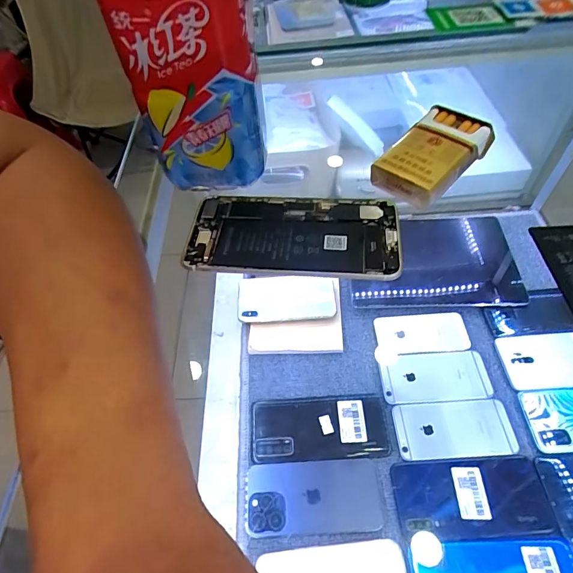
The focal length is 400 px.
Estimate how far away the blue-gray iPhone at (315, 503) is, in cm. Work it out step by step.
Edges: (246, 506), (381, 498)
True size parallel to the image plane ≈ 14.9 cm
Size in pixels = √((381 - 246)² + (506 - 498)²) = 135 px
Distance = focal length × true size / size in pixels = 400 × 14.9 / 135 = 44.1 cm
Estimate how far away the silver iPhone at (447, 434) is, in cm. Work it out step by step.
Edges: (396, 434), (512, 426)
True size parallel to the image plane ≈ 13.9 cm
Size in pixels = √((512 - 396)² + (434 - 426)²) = 116 px
Distance = focal length × true size / size in pixels = 400 × 13.9 / 116 = 47.9 cm
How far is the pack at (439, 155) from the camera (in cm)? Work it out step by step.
Edges: (390, 194), (474, 117)
True size parallel to the image plane ≈ 9.3 cm
Size in pixels = √((474 - 390)² + (194 - 117)²) = 114 px
Distance = focal length × true size / size in pixels = 400 × 9.3 / 114 = 32.6 cm
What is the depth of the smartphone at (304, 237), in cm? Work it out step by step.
Edges: (190, 233), (401, 244)
True size parallel to the image plane ≈ 16.0 cm
Size in pixels = √((401 - 190)² + (244 - 233)²) = 211 px
Distance = focal length × true size / size in pixels = 400 × 16.0 / 211 = 30.3 cm
